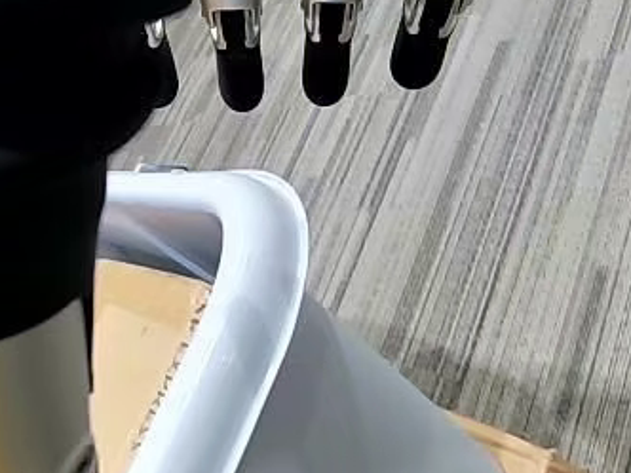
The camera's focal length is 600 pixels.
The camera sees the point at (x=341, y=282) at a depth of 801 mm.
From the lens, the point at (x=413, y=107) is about 854 mm away.
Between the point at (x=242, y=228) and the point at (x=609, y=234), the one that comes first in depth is the point at (x=242, y=228).
